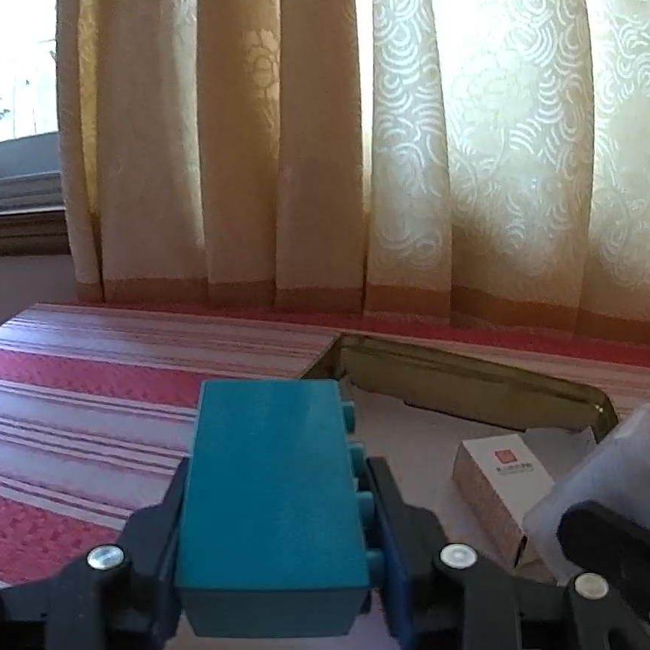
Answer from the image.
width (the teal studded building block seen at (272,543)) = 3.7 cm
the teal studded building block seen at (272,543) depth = 8.5 cm
